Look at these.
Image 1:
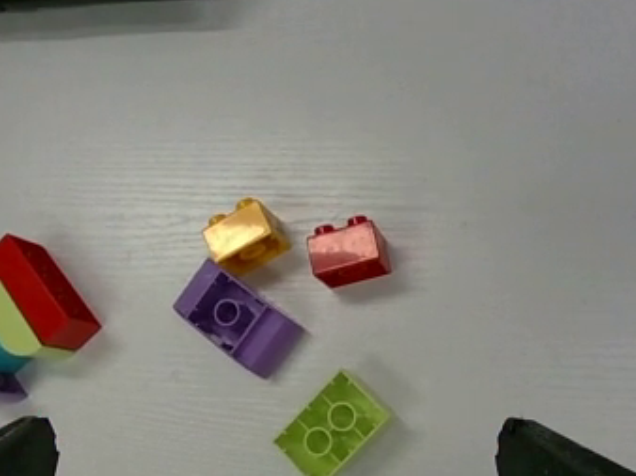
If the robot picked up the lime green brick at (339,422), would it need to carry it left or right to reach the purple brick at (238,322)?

Left

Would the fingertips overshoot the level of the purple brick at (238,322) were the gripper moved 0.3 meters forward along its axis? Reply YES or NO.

YES

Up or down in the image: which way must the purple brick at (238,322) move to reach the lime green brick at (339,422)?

Down

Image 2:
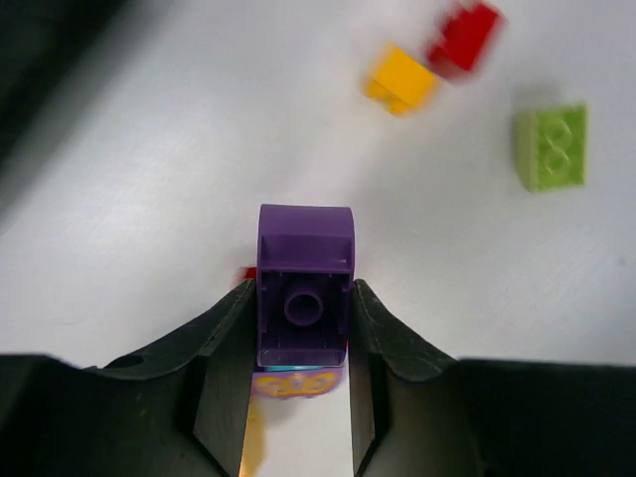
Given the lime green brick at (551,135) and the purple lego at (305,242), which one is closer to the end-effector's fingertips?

The purple lego

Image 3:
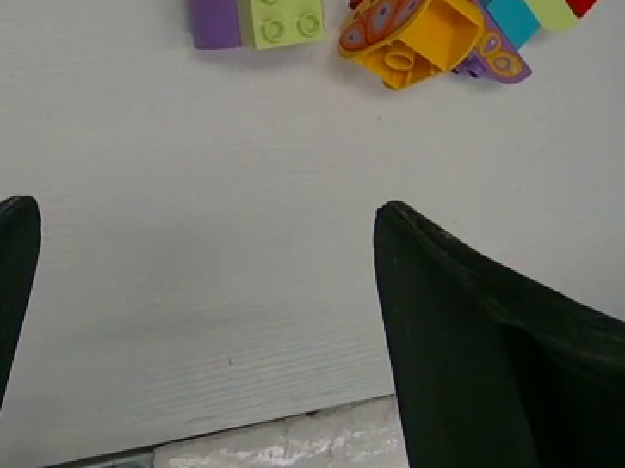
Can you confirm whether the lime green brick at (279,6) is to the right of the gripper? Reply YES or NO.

YES

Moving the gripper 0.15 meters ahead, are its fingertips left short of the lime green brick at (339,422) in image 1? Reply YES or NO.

NO

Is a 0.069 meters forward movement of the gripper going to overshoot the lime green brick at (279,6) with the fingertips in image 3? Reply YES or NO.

NO

